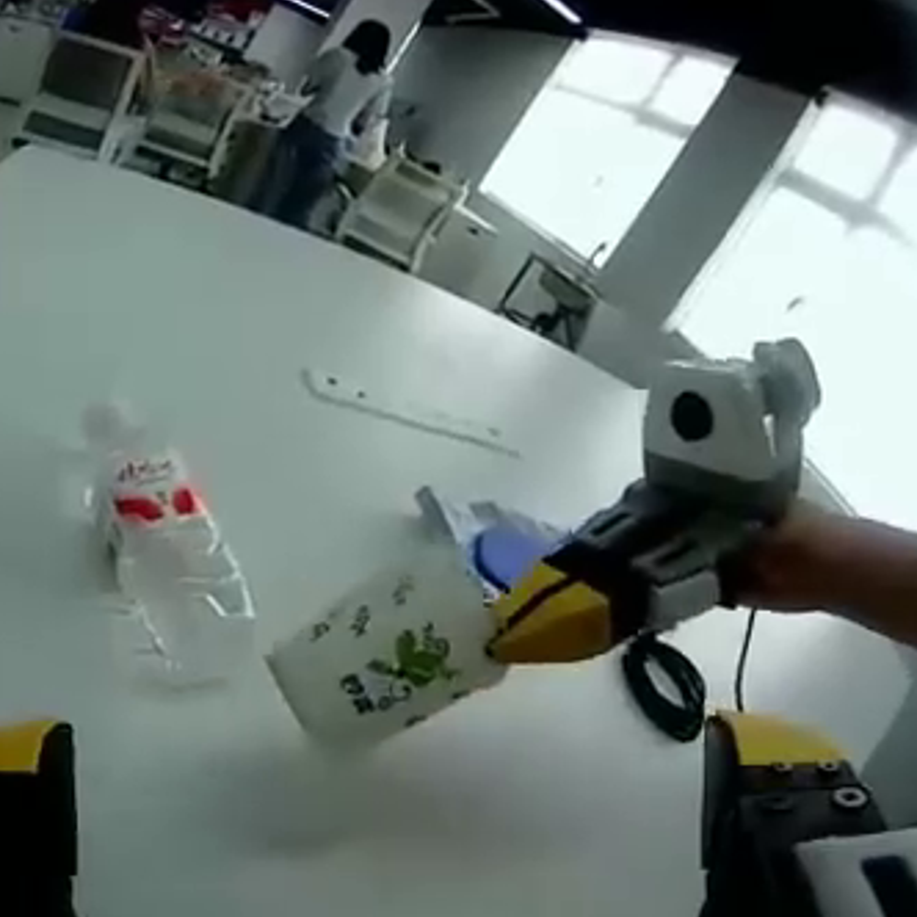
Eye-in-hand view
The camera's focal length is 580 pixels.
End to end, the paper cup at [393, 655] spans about 8.6 centimetres.
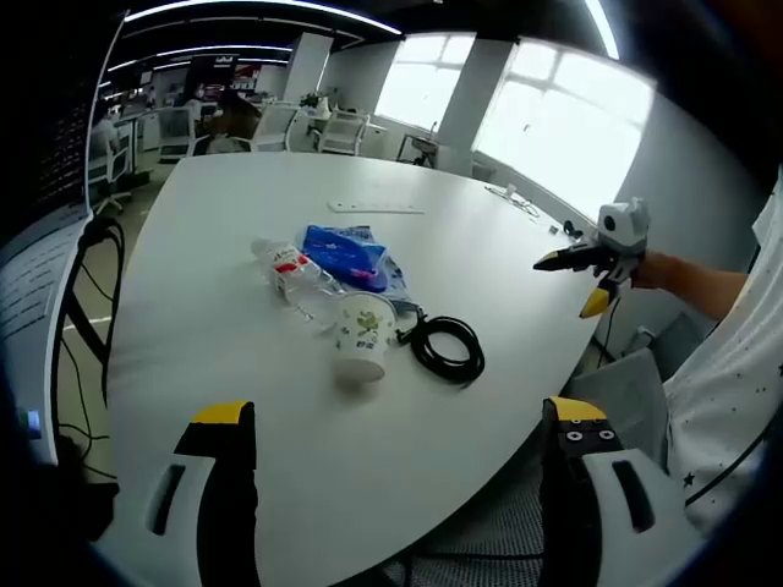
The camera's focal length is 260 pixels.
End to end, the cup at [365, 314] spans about 9.5 centimetres.
